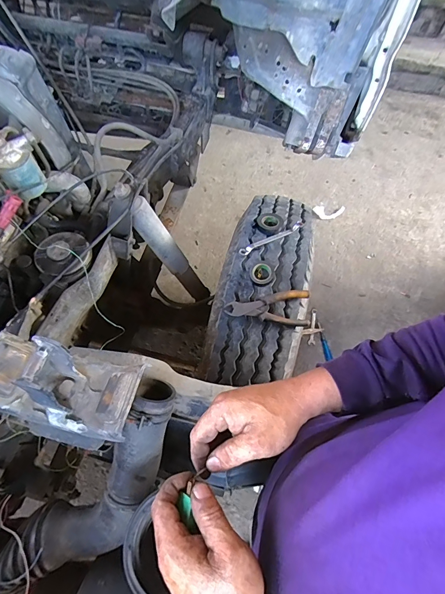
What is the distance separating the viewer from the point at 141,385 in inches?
21.40

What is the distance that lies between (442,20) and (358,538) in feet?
8.445

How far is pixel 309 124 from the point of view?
85.2 cm

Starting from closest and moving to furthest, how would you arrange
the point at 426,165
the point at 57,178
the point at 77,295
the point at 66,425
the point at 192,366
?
the point at 66,425, the point at 77,295, the point at 57,178, the point at 192,366, the point at 426,165

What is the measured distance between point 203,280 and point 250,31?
89.8cm

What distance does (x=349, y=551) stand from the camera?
9.47 inches

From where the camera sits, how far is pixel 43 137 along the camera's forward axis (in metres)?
0.812

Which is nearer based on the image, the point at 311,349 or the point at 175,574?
the point at 175,574

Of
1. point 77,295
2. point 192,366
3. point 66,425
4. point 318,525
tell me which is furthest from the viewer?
point 192,366

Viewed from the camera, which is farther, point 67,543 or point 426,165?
point 426,165

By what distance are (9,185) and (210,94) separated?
793 millimetres

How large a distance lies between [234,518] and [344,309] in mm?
879

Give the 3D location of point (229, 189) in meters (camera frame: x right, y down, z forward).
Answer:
(0.036, -0.515, 1.637)

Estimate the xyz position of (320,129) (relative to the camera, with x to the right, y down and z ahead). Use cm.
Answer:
(24.4, -41.5, 84.5)

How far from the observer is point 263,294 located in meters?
0.686

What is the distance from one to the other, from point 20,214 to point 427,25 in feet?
7.538

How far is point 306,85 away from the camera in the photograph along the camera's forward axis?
80.6cm

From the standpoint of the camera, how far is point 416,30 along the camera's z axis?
1843 millimetres

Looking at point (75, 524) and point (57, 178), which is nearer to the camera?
point (75, 524)

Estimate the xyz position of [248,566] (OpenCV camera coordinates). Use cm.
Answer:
(2.1, 22.0, 27.8)

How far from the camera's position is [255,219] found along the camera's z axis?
76.0 centimetres

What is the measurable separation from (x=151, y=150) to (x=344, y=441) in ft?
3.053

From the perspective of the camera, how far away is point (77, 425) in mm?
446
